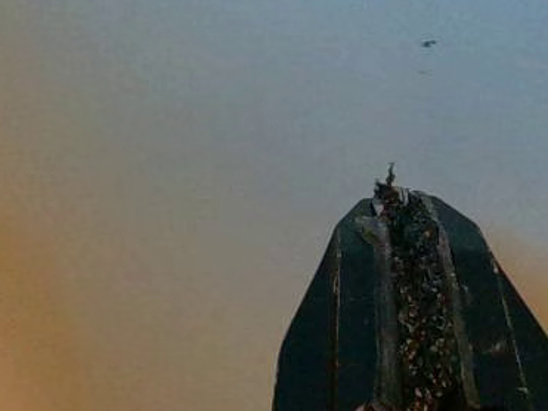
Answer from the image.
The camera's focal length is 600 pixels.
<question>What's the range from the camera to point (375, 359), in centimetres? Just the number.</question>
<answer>7.2</answer>
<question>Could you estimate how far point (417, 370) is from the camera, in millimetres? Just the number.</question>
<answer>72</answer>
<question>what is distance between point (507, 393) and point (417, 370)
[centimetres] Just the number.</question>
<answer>1.0</answer>
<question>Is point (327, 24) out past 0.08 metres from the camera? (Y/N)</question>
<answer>Y</answer>
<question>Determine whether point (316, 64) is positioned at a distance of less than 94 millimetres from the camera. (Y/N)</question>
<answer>N</answer>
